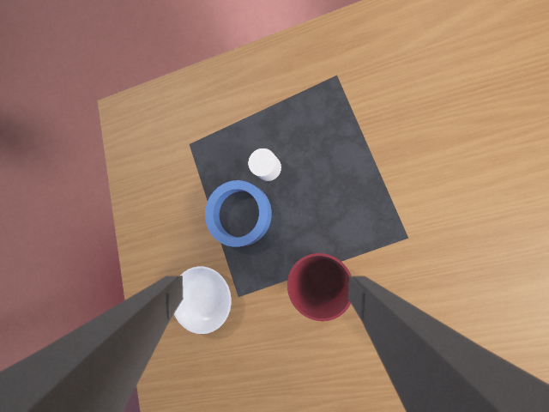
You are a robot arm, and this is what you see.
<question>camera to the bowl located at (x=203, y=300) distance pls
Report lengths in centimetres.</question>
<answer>47.3</answer>
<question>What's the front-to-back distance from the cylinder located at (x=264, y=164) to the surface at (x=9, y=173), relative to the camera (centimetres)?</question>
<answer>121.3</answer>
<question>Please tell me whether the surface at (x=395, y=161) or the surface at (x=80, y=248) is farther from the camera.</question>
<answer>surface at (x=80, y=248)</answer>
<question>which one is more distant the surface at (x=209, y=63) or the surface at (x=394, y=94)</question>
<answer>surface at (x=209, y=63)</answer>
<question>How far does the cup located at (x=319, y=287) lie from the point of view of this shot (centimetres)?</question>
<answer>43.3</answer>
